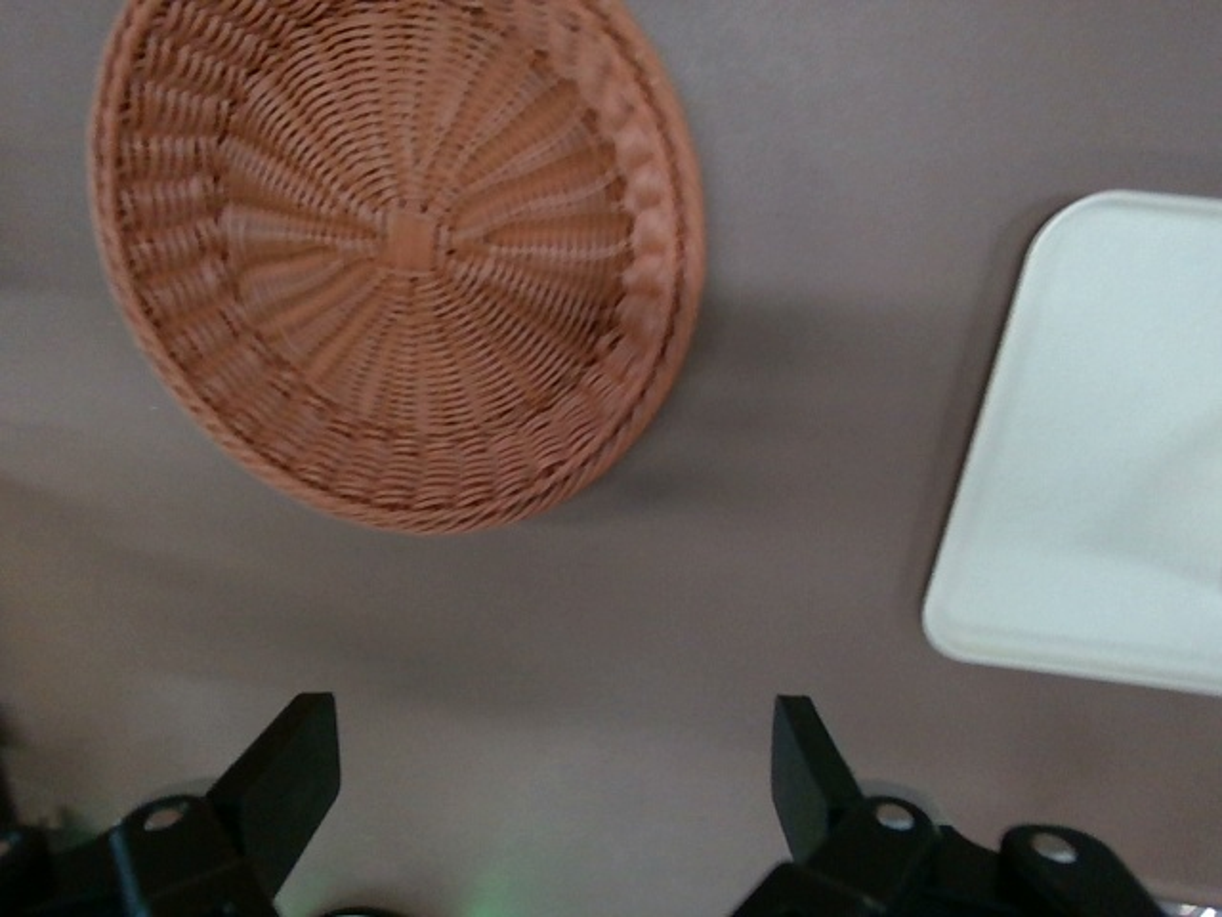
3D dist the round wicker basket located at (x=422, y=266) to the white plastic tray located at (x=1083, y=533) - 0.394 m.
